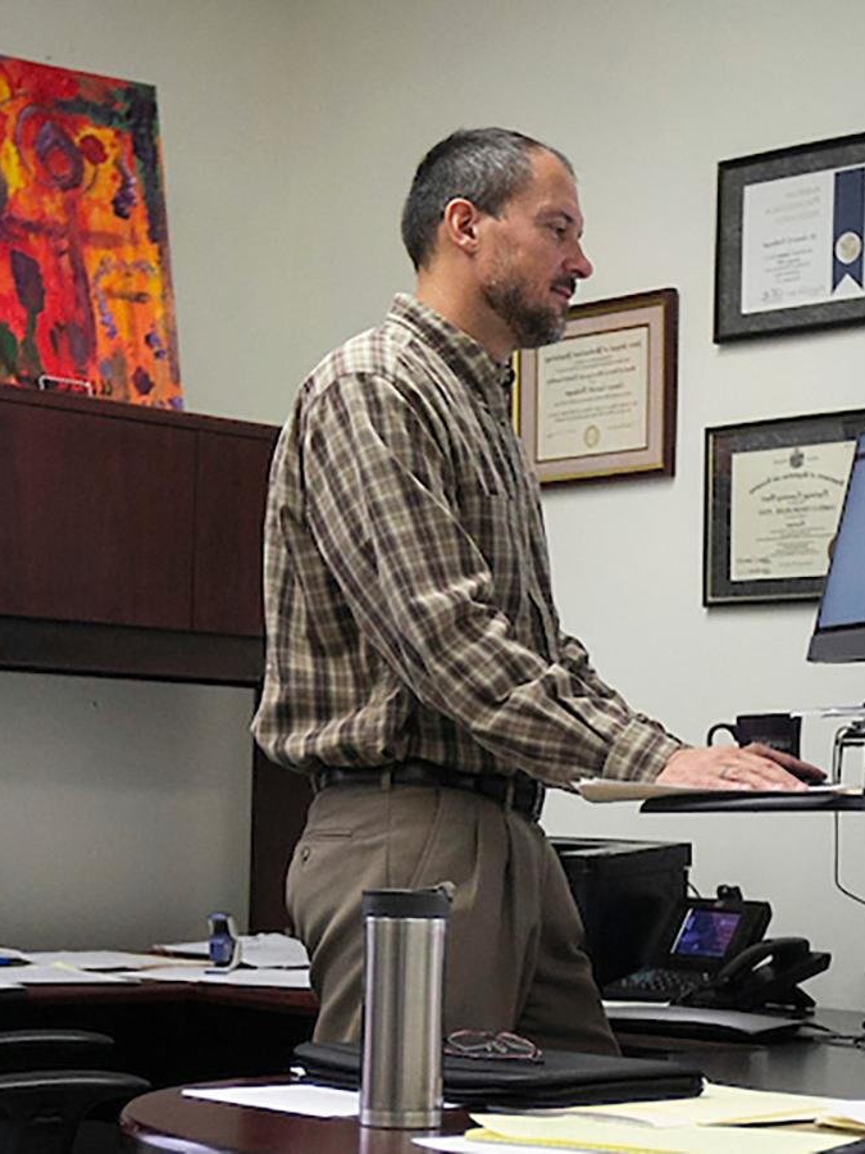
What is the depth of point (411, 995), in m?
1.646
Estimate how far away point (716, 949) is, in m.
3.377
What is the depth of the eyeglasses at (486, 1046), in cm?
187.9
